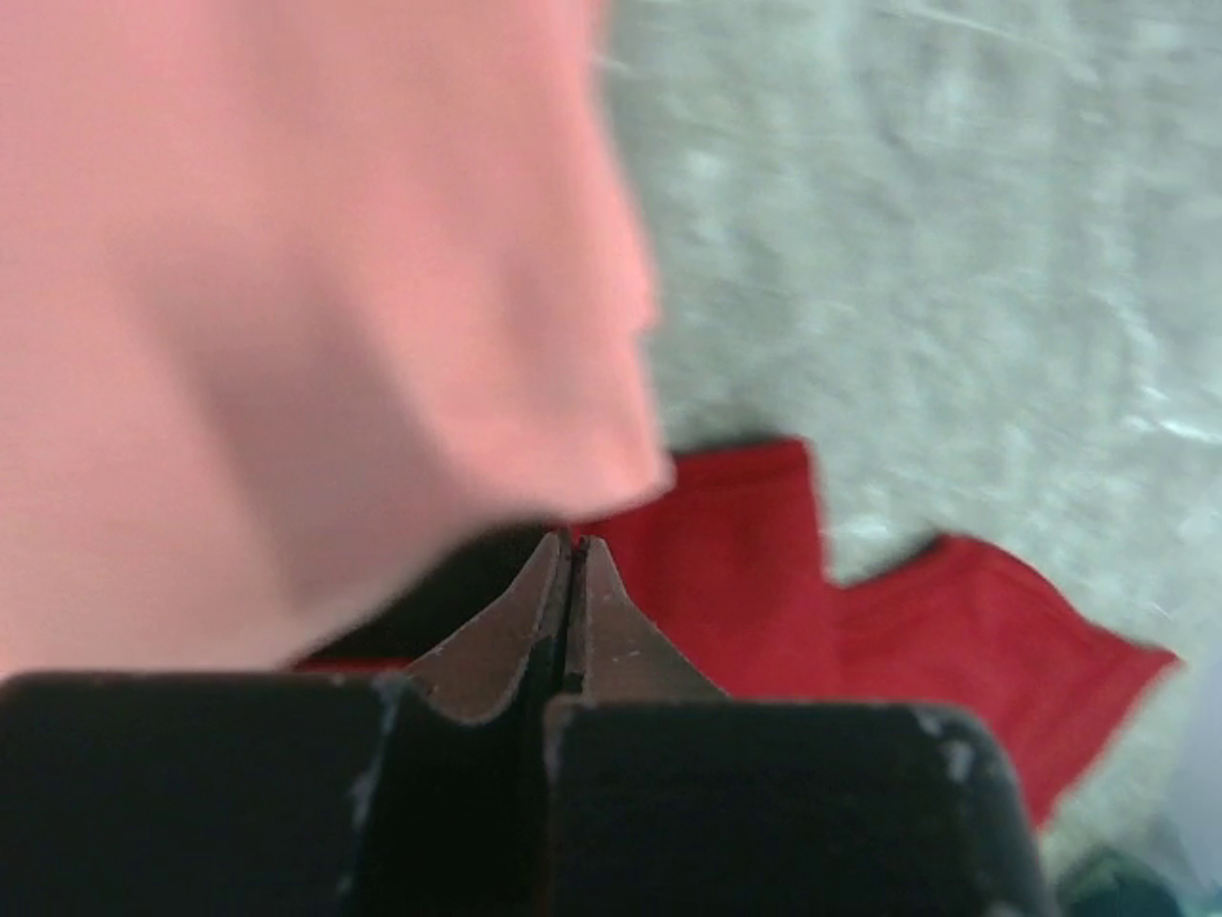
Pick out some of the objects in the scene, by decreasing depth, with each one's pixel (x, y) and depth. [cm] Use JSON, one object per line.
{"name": "red cloth", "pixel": [728, 564], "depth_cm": 21.3}
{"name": "pink cloth", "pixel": [302, 302], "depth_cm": 13.3}

